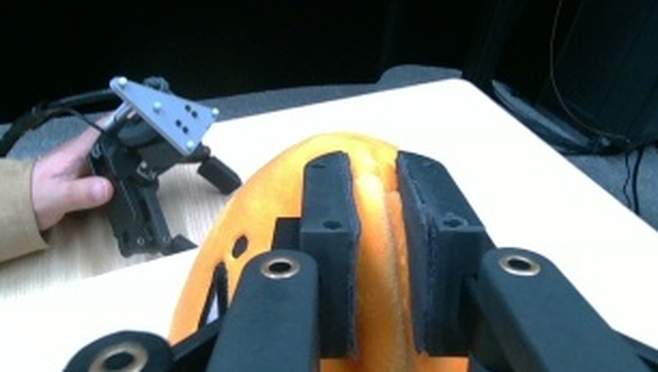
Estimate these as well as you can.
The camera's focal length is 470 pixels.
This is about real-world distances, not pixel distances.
The spot at (48,31) from the spot at (394,59), distance?
1.06 m
How far apart, point to point, are the toy @ (370,162) and the spot at (478,84)?
1.71 m
From the camera, how far is the toy @ (370,162)?
0.11 m
Judge whether the spot at (347,24) lies more than 0.8 m away from the camera.
yep
The spot at (48,31) — depth?
1.21 m
Please verify whether the lens is less than 3 m from the spot at (140,46).
yep
Compare the depth of the spot at (84,29) and the spot at (549,29); which is closer to the camera?
the spot at (84,29)
